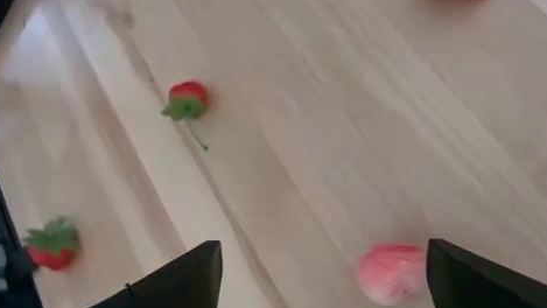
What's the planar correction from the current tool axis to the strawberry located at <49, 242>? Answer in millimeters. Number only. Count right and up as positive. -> [-200, -88]
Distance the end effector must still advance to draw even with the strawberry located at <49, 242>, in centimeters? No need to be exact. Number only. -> 17
